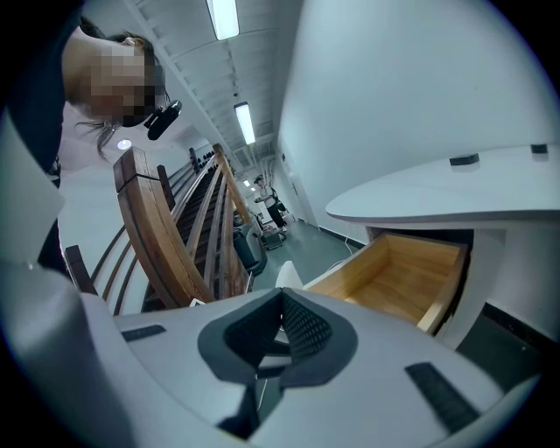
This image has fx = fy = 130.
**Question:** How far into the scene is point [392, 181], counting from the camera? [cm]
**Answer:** About 31.8 cm from the camera.

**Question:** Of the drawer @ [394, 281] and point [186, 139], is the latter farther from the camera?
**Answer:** Yes

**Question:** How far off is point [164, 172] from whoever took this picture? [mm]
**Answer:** 2226 mm.

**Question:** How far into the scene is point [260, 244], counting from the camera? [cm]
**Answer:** I'd say 218.6 cm.

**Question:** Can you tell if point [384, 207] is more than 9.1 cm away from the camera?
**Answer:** Yes

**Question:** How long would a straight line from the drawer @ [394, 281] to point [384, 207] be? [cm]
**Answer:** About 24.8 cm apart.

